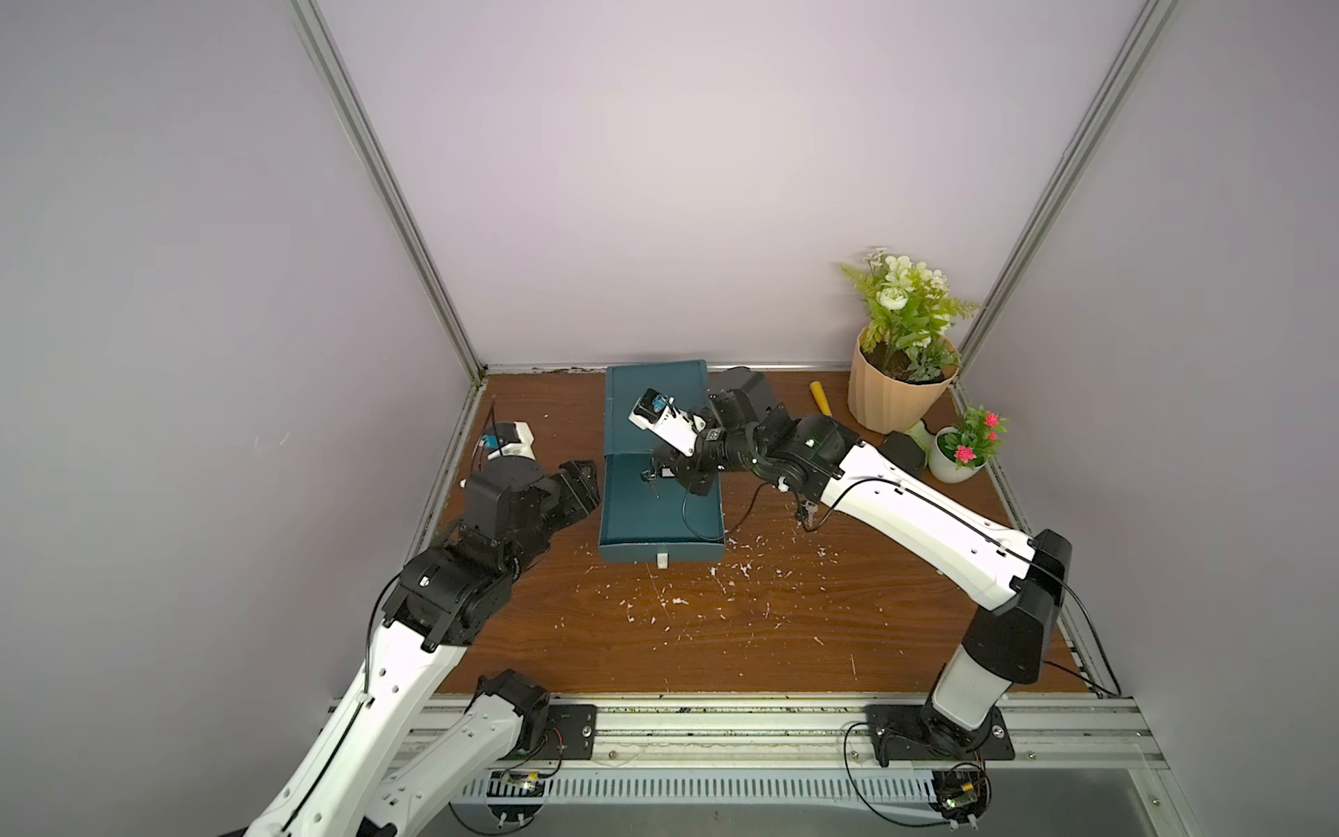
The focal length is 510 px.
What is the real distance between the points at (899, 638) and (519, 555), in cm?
64.8
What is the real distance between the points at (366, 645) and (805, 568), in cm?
69.7
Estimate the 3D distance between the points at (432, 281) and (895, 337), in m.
0.94
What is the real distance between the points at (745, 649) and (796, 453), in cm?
47.4
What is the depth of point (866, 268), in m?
0.97
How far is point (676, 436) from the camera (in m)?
0.62
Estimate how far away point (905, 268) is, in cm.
93.0
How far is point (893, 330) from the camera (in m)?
0.98
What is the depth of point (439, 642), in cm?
42.0
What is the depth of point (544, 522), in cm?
55.3
